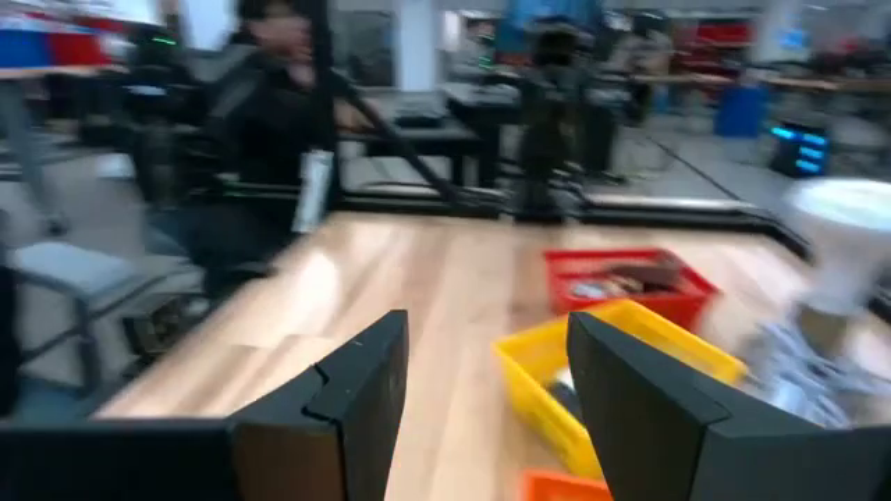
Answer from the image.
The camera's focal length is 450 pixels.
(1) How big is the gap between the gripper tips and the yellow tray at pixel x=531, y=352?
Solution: Approximately 27.6 centimetres.
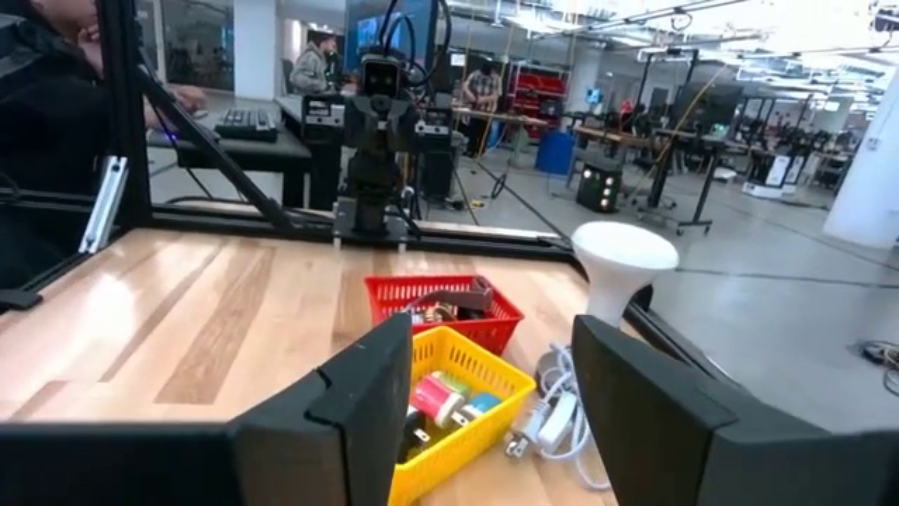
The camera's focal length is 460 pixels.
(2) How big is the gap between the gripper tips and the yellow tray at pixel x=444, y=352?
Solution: Approximately 34.0 centimetres.
